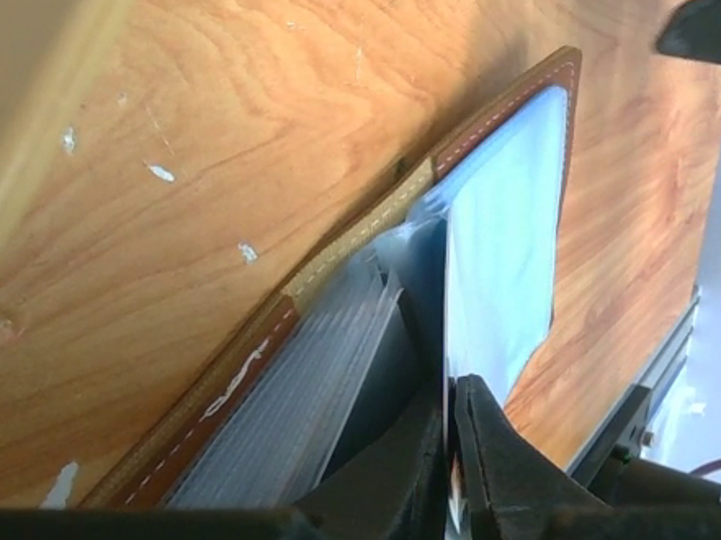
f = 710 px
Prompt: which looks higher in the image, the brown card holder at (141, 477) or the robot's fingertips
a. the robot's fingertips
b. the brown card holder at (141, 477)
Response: a. the robot's fingertips

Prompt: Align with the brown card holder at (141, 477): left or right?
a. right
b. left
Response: b. left

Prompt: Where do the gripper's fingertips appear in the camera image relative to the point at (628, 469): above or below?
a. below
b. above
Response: b. above

